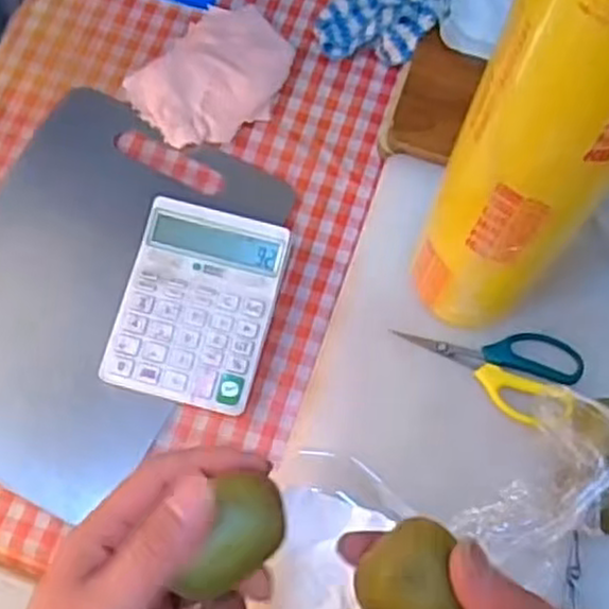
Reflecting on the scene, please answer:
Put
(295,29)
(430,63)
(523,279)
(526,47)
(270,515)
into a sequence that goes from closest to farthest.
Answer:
(270,515) → (526,47) → (523,279) → (430,63) → (295,29)

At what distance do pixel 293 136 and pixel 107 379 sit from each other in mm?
283

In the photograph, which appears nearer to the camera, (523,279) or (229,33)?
(523,279)

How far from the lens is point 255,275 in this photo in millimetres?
667

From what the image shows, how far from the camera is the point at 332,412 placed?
63.1 cm

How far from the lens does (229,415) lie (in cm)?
64.1

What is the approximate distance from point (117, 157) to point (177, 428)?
0.26m

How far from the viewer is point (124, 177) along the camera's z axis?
0.72m

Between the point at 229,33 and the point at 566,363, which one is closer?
the point at 566,363

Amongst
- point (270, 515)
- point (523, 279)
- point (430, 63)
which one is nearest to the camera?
point (270, 515)

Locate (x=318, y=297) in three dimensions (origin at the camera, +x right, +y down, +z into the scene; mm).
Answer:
(12, -6, 690)

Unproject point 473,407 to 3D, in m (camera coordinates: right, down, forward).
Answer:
(0.134, 0.082, 0.629)

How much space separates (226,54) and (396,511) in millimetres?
449

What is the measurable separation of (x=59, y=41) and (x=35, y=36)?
25 mm

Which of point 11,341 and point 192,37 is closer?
point 11,341

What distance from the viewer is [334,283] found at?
0.70 m

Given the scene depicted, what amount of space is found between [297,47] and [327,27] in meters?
0.04

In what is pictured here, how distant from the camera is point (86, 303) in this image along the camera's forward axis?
2.221ft

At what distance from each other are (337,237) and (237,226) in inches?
3.73

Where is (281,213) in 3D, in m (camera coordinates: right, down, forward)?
(-0.020, -0.081, 0.718)

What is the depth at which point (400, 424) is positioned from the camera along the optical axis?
0.63m

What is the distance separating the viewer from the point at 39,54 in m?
0.77

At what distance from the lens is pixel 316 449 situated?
0.62 metres
